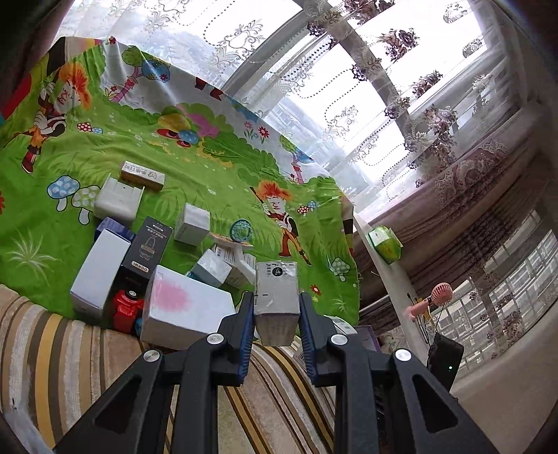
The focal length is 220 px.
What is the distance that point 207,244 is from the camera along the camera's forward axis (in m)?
0.328

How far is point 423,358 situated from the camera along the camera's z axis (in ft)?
1.661

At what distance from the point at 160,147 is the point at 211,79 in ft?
1.034

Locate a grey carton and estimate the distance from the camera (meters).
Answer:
(277, 297), 0.105 meters

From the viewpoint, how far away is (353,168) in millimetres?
858

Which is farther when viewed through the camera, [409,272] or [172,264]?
[409,272]

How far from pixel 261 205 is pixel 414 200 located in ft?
2.802

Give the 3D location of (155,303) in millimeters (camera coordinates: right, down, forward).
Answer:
(-93, 48, 144)

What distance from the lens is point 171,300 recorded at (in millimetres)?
160

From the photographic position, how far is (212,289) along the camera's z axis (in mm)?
210

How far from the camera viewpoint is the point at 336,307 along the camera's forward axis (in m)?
0.475

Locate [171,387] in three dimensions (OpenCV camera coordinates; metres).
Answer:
(-0.041, 0.058, 0.063)

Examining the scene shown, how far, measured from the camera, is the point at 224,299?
0.689 ft

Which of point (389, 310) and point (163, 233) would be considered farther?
point (389, 310)

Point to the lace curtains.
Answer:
(366,87)

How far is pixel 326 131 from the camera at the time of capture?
72.1 cm

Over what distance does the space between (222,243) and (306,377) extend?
0.203 m

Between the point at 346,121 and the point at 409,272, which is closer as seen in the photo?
the point at 346,121

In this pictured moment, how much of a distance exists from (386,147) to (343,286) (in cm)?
65.3
